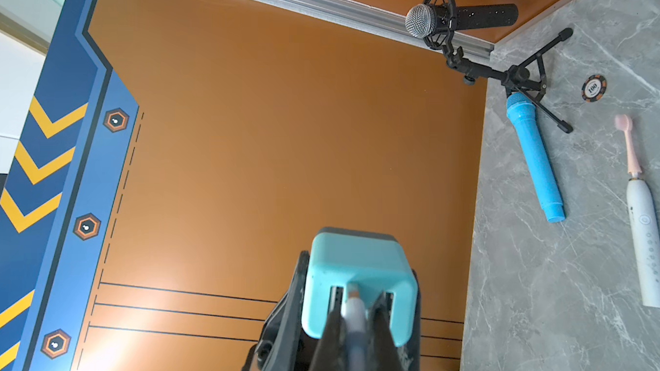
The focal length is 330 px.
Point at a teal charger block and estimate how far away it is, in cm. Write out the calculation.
Location: (358, 258)
Edge pixels: (306, 281), (417, 294)
Apparent size = sqrt((417 - 306)**2 + (294 - 281)**2) = 112 px
Physical size ~ 3.9 cm
Distance = focal length * physical size / apparent size = 330 * 3.9 / 112 = 11.5 cm
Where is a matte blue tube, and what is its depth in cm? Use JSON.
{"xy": [520, 110], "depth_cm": 59.8}
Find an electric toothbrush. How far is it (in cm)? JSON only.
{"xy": [647, 243], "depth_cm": 37.5}
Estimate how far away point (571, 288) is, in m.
0.480
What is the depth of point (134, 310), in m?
0.628
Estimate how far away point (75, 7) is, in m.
0.657
